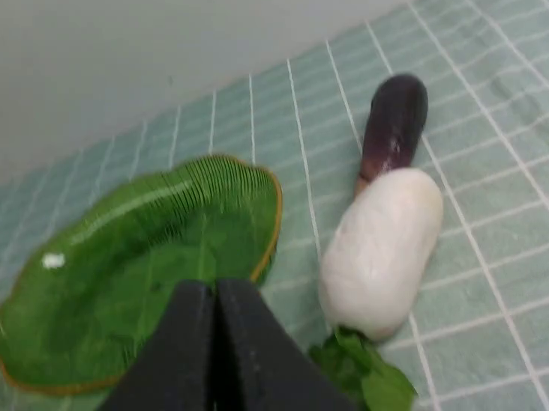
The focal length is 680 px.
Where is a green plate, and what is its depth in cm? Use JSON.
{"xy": [185, 224], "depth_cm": 58.8}
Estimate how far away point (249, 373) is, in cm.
8.4
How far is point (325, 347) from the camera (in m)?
0.367
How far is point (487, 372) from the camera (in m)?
0.345
